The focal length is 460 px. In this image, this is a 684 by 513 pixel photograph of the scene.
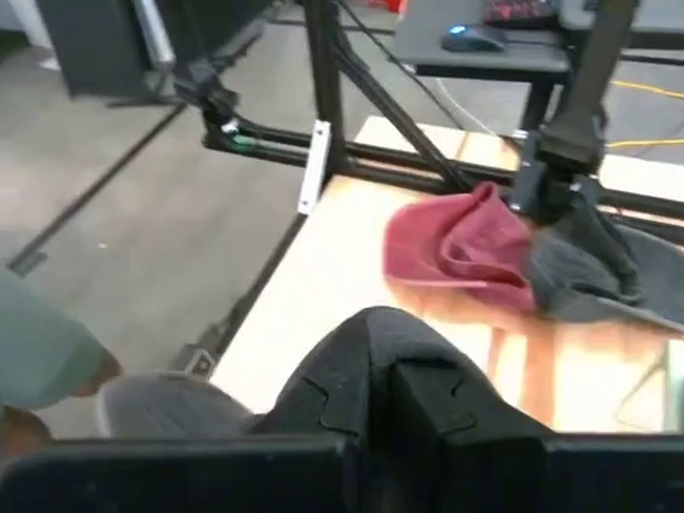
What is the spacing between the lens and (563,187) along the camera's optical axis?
687 mm

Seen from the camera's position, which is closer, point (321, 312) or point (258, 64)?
point (321, 312)

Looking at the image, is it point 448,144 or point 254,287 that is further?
point 448,144

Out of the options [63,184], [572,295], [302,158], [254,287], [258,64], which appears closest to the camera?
[572,295]

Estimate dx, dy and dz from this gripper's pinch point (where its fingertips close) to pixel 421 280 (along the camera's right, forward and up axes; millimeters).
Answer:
(101, 532, -14)

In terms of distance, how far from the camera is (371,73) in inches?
26.74

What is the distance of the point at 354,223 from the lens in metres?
0.755

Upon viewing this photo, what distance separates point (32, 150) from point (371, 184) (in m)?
2.473

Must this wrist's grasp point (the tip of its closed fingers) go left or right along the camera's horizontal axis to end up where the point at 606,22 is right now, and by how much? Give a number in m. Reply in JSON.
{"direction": "right", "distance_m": 0.277}

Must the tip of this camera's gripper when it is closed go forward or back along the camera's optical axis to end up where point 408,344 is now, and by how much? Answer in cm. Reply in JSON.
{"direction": "back", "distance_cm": 2.0}

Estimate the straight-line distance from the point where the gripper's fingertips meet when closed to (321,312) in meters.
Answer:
0.540

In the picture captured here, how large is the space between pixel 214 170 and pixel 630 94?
7.119 ft

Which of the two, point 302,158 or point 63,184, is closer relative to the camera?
point 302,158

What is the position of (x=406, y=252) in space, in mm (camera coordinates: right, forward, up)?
(95, 682, 5)

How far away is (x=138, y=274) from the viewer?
1843 millimetres

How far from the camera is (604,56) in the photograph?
0.527 m

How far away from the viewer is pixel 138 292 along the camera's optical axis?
1.782m

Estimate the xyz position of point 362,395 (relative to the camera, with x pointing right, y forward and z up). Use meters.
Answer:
(0.003, 0.069, -0.021)

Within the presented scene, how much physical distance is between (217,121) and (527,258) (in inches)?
23.59

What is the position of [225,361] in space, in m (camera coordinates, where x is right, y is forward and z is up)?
(-0.153, 0.605, -0.138)

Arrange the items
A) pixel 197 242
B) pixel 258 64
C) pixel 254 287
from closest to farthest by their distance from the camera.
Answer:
1. pixel 254 287
2. pixel 197 242
3. pixel 258 64

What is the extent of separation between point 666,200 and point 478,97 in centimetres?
185.4

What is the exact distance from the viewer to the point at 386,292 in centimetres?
65.9

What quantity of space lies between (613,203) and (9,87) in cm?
364.3

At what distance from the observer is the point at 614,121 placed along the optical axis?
227.9 centimetres

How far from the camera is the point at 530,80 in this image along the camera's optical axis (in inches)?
37.23

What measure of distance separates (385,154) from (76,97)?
2.795m
